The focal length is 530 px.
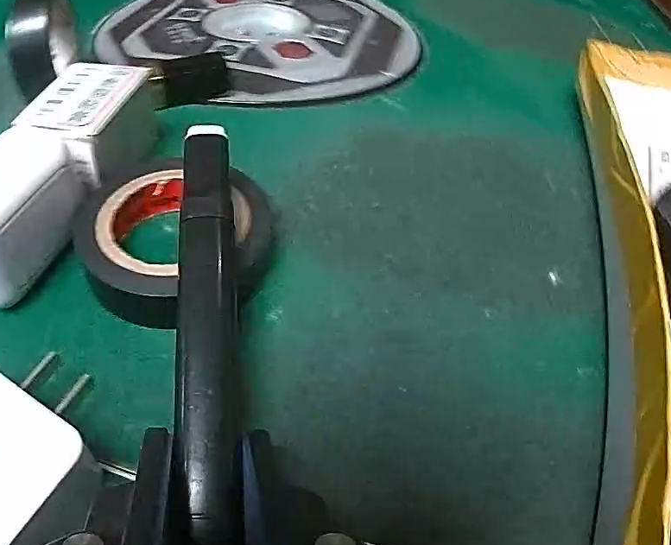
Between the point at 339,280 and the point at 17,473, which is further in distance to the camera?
the point at 339,280

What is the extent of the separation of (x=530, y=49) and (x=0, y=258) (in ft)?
1.101

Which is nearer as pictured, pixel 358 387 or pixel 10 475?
pixel 10 475

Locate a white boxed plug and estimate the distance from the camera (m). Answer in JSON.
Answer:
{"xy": [91, 105], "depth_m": 0.161}

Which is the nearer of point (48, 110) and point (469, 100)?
point (48, 110)

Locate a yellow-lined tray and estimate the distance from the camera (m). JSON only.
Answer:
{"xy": [614, 117], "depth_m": 0.194}

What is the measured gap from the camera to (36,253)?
0.142 metres

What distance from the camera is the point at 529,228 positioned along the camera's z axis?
201mm

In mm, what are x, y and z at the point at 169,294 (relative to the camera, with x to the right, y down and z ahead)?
(-44, 6, 138)

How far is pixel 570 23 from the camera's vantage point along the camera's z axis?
15.24 inches

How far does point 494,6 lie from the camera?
374mm

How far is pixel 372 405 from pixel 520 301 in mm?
68

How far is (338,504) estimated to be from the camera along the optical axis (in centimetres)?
12.4

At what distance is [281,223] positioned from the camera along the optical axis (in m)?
0.184

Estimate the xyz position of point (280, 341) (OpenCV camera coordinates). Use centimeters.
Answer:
(-1.6, 2.0, 15.2)

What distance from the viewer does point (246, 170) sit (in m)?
0.200

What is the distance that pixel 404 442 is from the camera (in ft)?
0.450

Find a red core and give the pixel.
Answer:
(171,249)

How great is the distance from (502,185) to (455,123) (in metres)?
0.043

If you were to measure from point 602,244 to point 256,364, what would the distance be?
151mm

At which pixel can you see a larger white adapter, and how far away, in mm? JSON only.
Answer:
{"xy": [3, 221], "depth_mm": 124}
